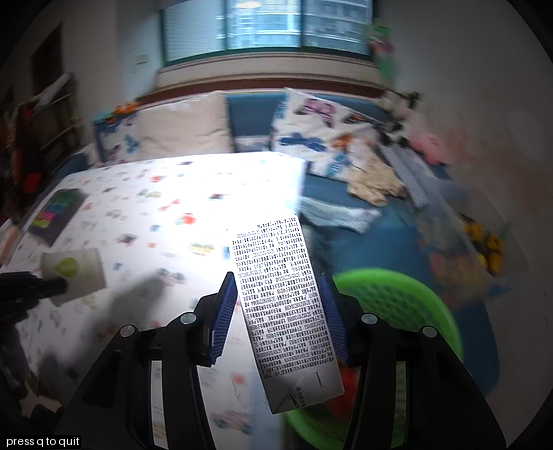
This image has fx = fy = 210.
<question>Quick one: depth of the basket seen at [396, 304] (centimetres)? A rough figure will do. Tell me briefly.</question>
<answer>30 cm, roughly.</answer>
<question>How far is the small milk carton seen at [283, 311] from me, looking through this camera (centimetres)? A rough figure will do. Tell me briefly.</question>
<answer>About 10 cm from the camera.</answer>
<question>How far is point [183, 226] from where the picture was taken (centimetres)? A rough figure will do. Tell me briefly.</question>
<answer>That's 37 cm.</answer>
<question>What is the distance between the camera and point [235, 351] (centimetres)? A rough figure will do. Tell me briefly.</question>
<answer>It's roughly 22 cm from the lens.</answer>
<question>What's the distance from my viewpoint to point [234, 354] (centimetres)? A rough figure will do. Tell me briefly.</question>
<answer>Roughly 21 cm.</answer>
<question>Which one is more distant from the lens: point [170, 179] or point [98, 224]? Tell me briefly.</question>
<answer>Point [170, 179] is farther.</answer>
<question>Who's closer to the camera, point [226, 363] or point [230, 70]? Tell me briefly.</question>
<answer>Point [226, 363] is in front.</answer>
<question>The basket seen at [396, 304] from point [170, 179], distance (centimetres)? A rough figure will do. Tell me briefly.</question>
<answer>56 cm or so.</answer>
